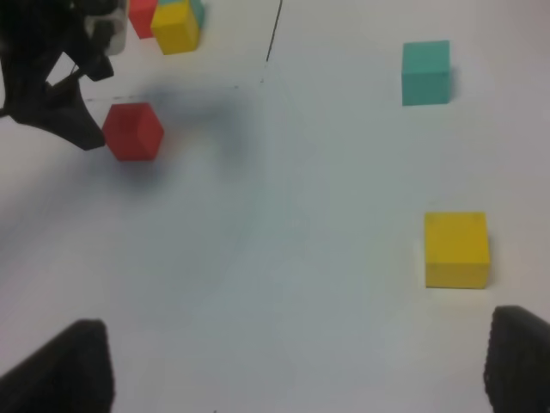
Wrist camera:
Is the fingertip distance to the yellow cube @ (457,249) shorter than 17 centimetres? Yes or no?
no
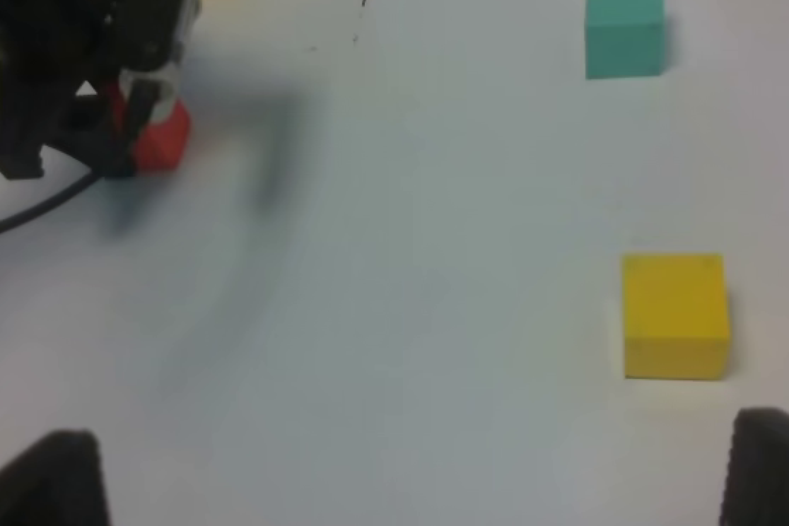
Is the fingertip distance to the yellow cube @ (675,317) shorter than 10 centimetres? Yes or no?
no
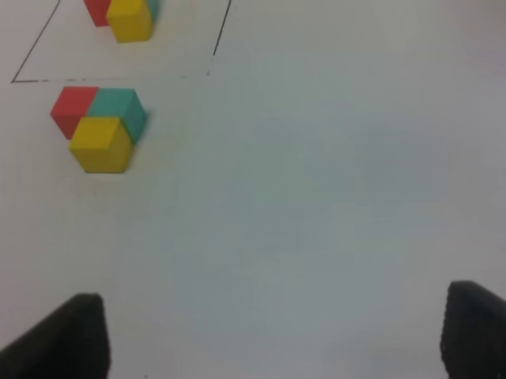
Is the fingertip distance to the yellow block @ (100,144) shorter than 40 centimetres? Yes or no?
yes
